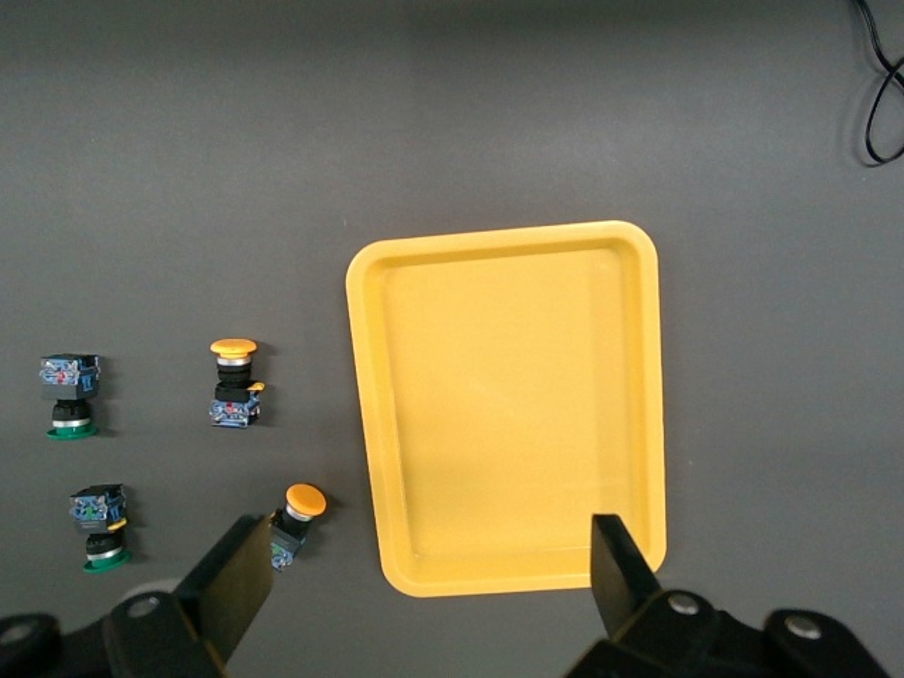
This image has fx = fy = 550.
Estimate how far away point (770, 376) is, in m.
0.495
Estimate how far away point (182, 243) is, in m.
0.501
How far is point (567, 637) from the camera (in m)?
0.548
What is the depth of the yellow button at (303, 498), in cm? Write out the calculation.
True span ≈ 3.7 cm
Opposite edges: (288, 493), (325, 506)
Apparent span = √((325 - 288)² + (506 - 493)²) = 39 px
Depth = focal length · true span / apparent span = 550 · 3.7 / 39 = 52.2 cm
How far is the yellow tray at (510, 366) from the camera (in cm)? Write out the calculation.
True span ≈ 33.2 cm
Opposite edges: (497, 230), (527, 589)
Apparent span = √((527 - 497)² + (589 - 230)²) = 360 px
Depth = focal length · true span / apparent span = 550 · 33.2 / 360 = 50.7 cm
